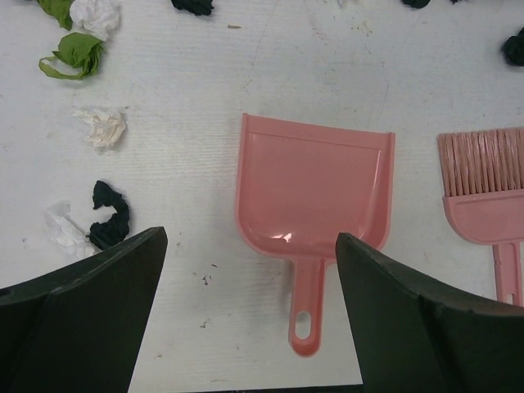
If someone crossed the pink dustpan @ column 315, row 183 over to the gripper's opposite side, would it move left or right as seen by the camera?

left

If this picture were rotated 90 degrees counterclockwise, which of the pink dustpan or the handle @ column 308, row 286 would be further left?

the pink dustpan

